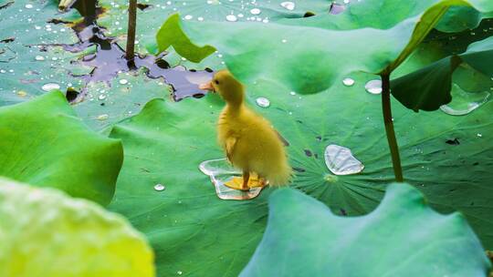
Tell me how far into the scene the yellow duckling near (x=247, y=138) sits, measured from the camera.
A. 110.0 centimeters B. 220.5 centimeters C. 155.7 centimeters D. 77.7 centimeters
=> A
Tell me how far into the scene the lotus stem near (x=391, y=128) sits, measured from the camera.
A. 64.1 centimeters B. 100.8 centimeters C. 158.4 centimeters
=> B
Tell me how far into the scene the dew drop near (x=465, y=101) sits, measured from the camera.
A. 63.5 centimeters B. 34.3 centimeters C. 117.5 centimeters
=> C
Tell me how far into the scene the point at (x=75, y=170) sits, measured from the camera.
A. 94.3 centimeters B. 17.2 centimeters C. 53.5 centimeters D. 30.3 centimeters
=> A
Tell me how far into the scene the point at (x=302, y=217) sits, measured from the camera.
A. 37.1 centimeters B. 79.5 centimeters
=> B
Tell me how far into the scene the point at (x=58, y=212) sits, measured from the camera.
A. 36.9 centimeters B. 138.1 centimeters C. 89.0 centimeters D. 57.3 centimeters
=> D
